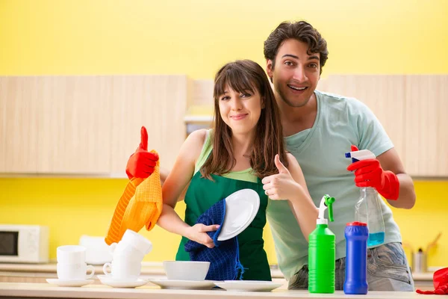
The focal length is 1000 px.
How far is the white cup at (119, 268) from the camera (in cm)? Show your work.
Edge pixels: (102, 268), (140, 271)
Real size ≈ 10.9 cm
Apparent size = √((140 - 102)² + (271 - 268)²) = 38 px
Depth = focal length × real size / apparent size = 1000 × 10.9 / 38 = 286.8 cm
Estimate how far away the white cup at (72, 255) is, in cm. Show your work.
Edge pixels: (56, 254), (85, 254)
Real size ≈ 8.4 cm
Apparent size = 85 - 56 = 29 px
Depth = focal length × real size / apparent size = 1000 × 8.4 / 29 = 289.7 cm
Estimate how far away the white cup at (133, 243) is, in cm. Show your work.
Edge pixels: (110, 245), (152, 247)
Real size ≈ 12.3 cm
Apparent size = √((152 - 110)² + (247 - 245)²) = 42 px
Depth = focal length × real size / apparent size = 1000 × 12.3 / 42 = 292.9 cm
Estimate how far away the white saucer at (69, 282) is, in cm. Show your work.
Edge pixels: (46, 281), (92, 282)
Real size ≈ 13.2 cm
Apparent size = √((92 - 46)² + (282 - 281)²) = 46 px
Depth = focal length × real size / apparent size = 1000 × 13.2 / 46 = 287.0 cm
